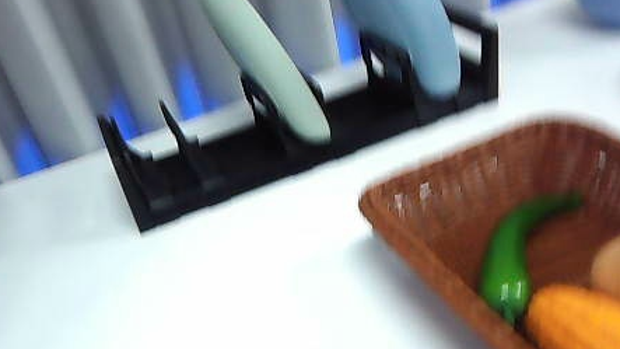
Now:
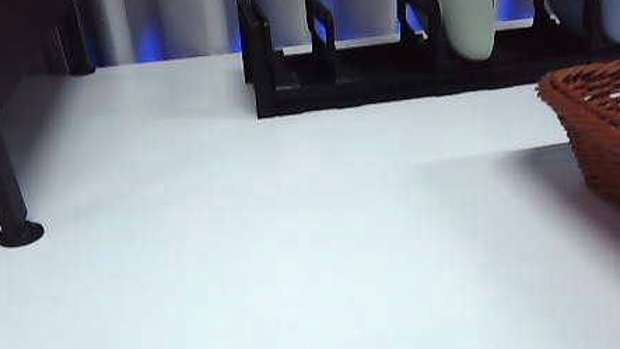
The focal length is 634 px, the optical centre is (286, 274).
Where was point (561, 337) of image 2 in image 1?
out of view
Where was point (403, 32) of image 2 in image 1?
[256, 116]
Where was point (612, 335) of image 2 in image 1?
out of view
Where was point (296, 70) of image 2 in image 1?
[166, 171]
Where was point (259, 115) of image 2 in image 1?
[140, 228]
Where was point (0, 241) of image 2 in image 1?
out of view
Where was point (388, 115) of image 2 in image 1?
[253, 207]
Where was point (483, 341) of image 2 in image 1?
out of view
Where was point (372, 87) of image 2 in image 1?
[235, 182]
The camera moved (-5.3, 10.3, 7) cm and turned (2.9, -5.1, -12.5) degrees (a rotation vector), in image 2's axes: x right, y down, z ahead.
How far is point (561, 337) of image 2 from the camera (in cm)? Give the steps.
Match in image 1: out of view, so can't triangulate
Depth ~ 29.6 cm
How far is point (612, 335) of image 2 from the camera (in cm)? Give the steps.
Match in image 1: out of view, so can't triangulate
Depth ~ 29.5 cm
